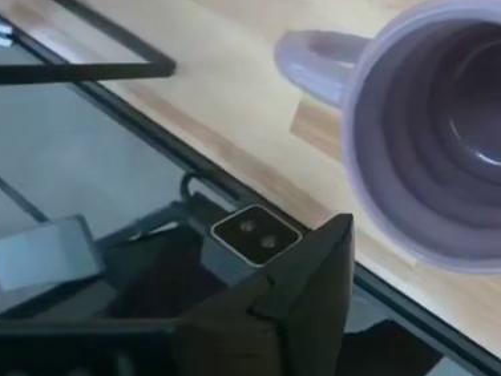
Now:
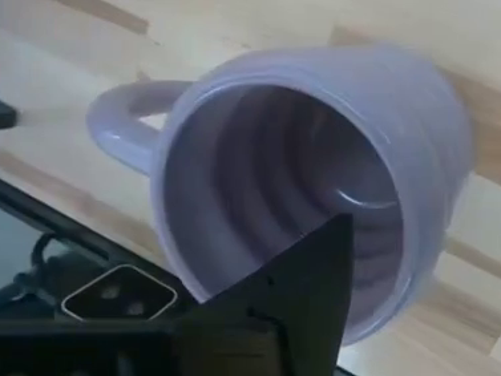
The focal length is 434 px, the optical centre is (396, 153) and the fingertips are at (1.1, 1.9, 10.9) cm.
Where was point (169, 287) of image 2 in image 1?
[293, 228]
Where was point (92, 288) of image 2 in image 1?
[232, 221]
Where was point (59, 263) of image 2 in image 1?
[201, 198]
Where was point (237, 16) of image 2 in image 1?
out of view
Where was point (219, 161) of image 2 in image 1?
[391, 102]
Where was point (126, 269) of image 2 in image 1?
[258, 208]
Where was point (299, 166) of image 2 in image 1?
[439, 121]
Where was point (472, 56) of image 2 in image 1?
out of view
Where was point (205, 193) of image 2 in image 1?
[375, 132]
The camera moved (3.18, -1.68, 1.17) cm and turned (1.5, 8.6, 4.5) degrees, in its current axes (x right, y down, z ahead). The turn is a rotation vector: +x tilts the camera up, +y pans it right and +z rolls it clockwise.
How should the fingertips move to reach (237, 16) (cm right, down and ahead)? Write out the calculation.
Match in image 1: out of view, so can't triangulate
Depth by eye: about 21.7 cm
Right of the camera = (x - centre x) * depth / focal length = (237 - 396) * 21.7 / 434 = -7.9 cm
Down from the camera = (y - centre y) * depth / focal length = (16 - 153) * 21.7 / 434 = -6.9 cm
Offset = (right, down, depth) - fingertips = (-7.9, -6.9, 21.7) - (1.1, 1.9, 10.9) = (-9.0, -8.8, 10.8) cm
Between the fingers? no
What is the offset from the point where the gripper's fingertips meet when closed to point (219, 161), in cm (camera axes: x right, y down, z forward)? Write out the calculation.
Match in image 1: (391, 102)
Lens distortion: small
Corrected for the turn = (391, 102) rotated by (-1.5, -8.6, -4.5) degrees = (322, 116)
Shift in x = 322 - 219 = 103 px
Pixels from centre = 322 - 396 = -74 px
Depth = (focal length * move right - pixels from centre * move ahead) / shift = (434 * 3.18 - (-74) * 1.17) / 103 = (1380.12 - (-86.58)) / 103 = 1466.7 / 103 = 14.2 cm
Right of the camera = (x - centre x) * depth / focal length = (219 - 396) * 14.2 / 434 = -5.8 cm
Down from the camera = (y - centre y) * depth / focal length = (161 - 153) * 14.2 / 434 = 0.3 cm
Offset = (right, down, depth) - fingertips = (-5.8, 0.3, 14.2) - (1.1, 1.9, 10.9) = (-6.9, -1.6, 3.3) cm
Between the fingers? no
